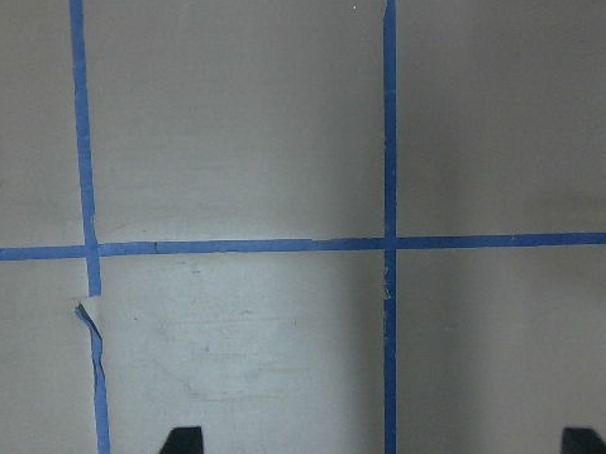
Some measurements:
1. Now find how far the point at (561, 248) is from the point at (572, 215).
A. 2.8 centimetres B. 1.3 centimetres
A
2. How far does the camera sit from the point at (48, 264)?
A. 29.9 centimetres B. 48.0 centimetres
B
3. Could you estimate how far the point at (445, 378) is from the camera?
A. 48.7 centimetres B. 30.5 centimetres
A
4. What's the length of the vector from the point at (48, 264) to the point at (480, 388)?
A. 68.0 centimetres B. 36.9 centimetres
B
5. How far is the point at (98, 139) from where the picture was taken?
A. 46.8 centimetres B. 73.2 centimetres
A
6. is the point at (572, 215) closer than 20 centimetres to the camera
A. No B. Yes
A
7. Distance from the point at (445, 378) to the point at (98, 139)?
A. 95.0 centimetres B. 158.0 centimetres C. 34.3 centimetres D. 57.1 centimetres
C
